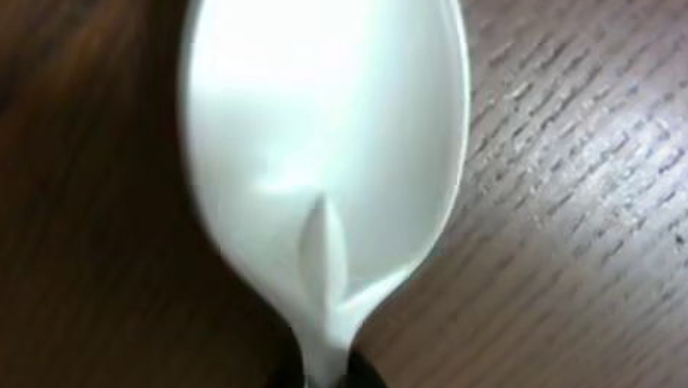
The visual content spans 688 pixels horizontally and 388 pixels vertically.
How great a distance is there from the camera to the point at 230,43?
0.235 feet

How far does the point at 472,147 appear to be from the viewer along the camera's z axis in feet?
0.258

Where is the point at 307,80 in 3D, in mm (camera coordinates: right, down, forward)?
(-6, -17, 74)

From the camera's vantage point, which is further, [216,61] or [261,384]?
[261,384]

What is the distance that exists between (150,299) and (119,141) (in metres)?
0.030

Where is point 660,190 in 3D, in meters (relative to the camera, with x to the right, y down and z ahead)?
(0.053, -0.001, 0.083)

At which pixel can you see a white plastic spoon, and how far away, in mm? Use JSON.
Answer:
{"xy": [324, 141], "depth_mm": 77}

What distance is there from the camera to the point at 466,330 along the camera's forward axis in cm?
9.1

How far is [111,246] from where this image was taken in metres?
0.081

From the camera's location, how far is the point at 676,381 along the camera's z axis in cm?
9.9

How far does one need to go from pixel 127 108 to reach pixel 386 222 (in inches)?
1.79

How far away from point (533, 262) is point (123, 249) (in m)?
0.073

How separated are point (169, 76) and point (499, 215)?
0.058 metres

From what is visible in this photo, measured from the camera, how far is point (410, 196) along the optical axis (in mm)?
81

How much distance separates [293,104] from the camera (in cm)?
7.5

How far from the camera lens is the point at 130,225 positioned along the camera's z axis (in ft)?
0.263
